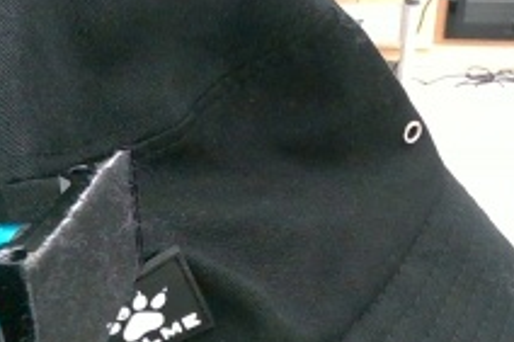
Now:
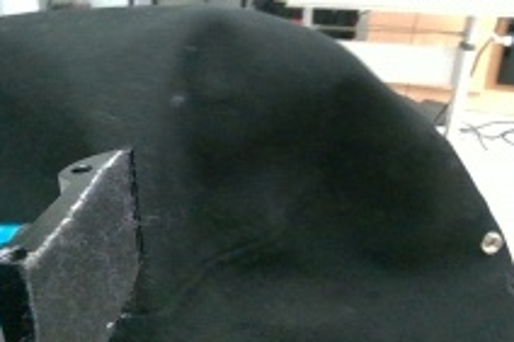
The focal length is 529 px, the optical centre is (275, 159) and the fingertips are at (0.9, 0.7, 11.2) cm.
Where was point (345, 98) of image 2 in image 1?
out of view
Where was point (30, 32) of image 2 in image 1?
out of view
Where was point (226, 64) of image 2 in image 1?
out of view
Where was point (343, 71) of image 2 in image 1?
out of view
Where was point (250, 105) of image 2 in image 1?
out of view
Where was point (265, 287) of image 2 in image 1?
[176, 182]
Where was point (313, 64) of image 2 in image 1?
out of view
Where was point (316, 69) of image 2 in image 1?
out of view
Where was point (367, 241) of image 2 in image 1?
[282, 133]
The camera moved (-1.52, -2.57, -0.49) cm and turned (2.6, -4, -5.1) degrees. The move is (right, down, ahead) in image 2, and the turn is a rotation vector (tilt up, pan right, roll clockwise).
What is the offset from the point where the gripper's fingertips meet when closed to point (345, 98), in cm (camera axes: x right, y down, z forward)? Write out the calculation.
Same point in image 1: out of view, so can't triangulate
Depth ≈ 14.6 cm
Right of the camera = (x - centre x) * depth / focal length = (345 - 275) * 14.6 / 529 = 1.9 cm
Down from the camera = (y - centre y) * depth / focal length = (98 - 159) * 14.6 / 529 = -1.7 cm
Offset = (right, down, depth) - fingertips = (1.9, -1.7, 14.6) - (0.9, 0.7, 11.2) = (1.0, -2.4, 3.4) cm
Would the fingertips close on that exact spot? no
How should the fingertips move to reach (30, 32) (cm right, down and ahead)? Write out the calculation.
Same point in image 1: out of view, so can't triangulate
Depth ≈ 14.1 cm
Right of the camera = (x - centre x) * depth / focal length = (30 - 275) * 14.1 / 529 = -6.5 cm
Down from the camera = (y - centre y) * depth / focal length = (32 - 159) * 14.1 / 529 = -3.4 cm
Offset = (right, down, depth) - fingertips = (-6.5, -3.4, 14.1) - (0.9, 0.7, 11.2) = (-7.4, -4.1, 2.9) cm
Would the fingertips close on that exact spot? no
